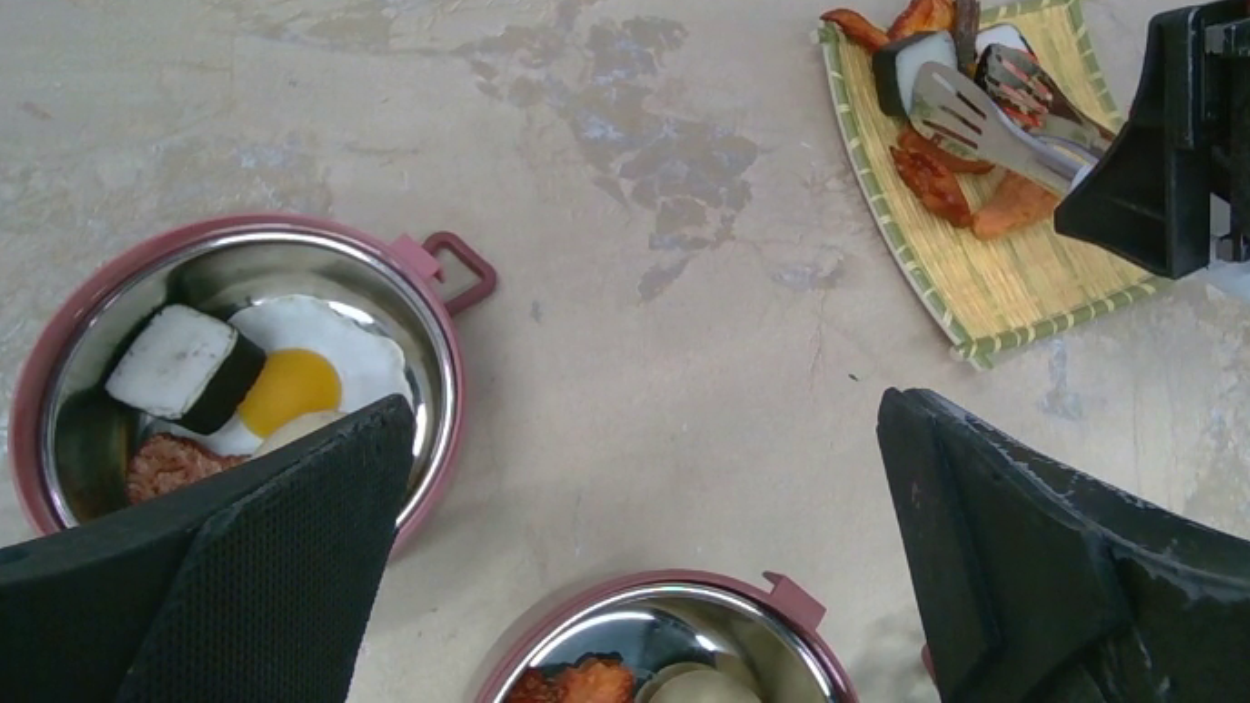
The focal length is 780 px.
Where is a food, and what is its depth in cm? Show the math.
Position in the image: (189, 366)
Edges: (135, 340), (236, 400)
Size in the image = sqrt((236 - 135)**2 + (400 - 340)**2) = 117 px
True size ~ 4.4 cm
Depth = focal length * true size / size in the image = 780 * 4.4 / 117 = 29.3 cm
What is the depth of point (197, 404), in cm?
29.4
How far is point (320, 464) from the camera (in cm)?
10.6
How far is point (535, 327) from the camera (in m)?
0.379
